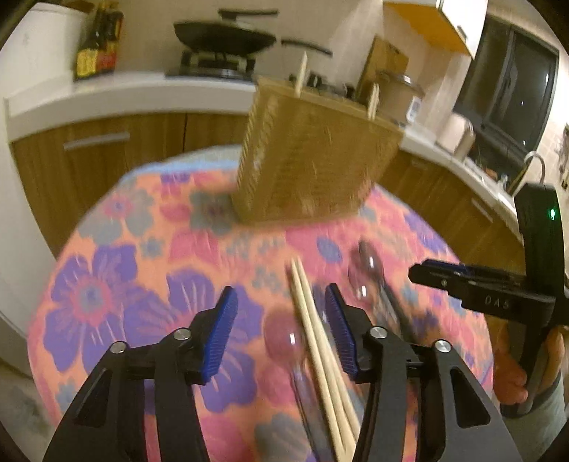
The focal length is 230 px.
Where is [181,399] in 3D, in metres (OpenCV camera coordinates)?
(-0.029, 0.048, 0.045)

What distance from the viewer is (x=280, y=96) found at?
15.4 centimetres

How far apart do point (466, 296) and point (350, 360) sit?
0.421 feet

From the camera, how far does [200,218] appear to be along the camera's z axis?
0.752 ft

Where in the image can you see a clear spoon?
[283, 336]

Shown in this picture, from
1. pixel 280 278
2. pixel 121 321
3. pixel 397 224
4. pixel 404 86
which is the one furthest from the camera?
pixel 404 86

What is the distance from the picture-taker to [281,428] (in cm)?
10.9

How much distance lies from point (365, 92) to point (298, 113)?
115.8 centimetres

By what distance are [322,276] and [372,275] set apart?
0.069 meters

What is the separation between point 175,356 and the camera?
62mm

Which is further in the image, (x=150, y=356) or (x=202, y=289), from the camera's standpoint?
(x=202, y=289)

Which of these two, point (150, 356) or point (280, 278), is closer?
point (150, 356)

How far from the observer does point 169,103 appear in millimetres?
297

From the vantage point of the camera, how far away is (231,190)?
0.282 meters

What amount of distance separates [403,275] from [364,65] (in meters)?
1.213

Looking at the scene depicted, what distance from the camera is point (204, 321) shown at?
3.31 inches

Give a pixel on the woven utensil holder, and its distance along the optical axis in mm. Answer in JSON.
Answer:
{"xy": [313, 157], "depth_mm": 206}

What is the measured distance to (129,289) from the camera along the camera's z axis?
14.7 cm

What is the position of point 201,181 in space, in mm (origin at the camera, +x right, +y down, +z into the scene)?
(-109, -66, 277)
